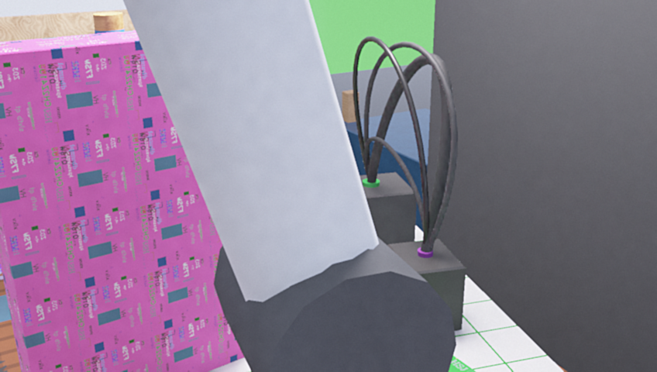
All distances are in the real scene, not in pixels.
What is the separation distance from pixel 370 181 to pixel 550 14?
40.9 cm

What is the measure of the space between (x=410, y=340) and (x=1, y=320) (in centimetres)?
56.5

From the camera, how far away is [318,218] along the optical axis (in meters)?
0.317

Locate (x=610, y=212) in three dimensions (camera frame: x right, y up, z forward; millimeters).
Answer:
(413, -39, 1003)

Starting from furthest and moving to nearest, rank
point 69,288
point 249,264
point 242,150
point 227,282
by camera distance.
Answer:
point 69,288 → point 227,282 → point 249,264 → point 242,150

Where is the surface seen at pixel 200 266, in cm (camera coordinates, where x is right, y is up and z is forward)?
(-11.4, -7.2, 61.0)

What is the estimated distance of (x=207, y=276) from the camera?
0.618m

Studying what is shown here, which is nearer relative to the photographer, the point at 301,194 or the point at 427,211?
the point at 301,194

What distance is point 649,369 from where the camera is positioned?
0.993 meters

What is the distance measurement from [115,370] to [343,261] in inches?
13.55

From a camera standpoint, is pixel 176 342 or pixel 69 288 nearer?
pixel 69 288

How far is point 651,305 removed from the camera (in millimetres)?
971

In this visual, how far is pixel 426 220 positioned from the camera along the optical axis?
696 millimetres

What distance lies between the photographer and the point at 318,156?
309 mm

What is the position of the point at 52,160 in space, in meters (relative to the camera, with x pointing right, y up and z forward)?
(-0.205, 0.019, 0.509)

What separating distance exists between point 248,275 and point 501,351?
1.374 ft

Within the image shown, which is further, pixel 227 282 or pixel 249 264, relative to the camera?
pixel 227 282

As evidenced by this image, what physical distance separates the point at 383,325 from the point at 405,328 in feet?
0.043

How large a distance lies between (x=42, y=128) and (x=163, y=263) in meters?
0.156

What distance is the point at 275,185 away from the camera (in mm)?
305

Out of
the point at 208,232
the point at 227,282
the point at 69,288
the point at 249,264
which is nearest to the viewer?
the point at 249,264

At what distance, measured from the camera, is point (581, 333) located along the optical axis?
109.5cm

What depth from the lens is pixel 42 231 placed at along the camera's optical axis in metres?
0.519
